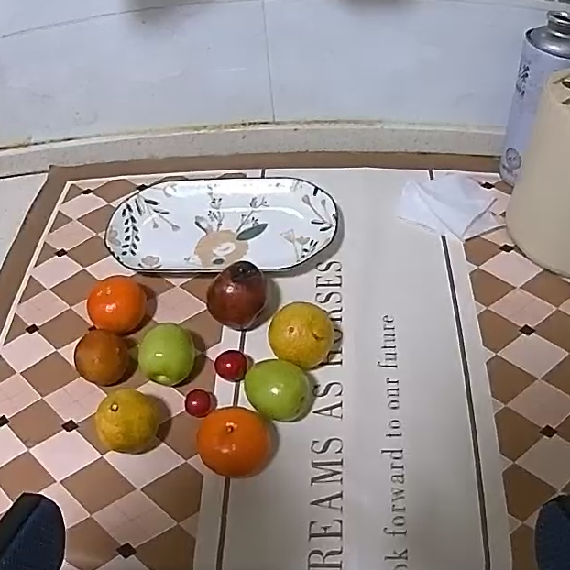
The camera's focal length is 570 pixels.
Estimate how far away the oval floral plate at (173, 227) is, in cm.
70.6
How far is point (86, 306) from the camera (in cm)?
62.7
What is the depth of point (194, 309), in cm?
62.0
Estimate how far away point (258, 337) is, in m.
0.593
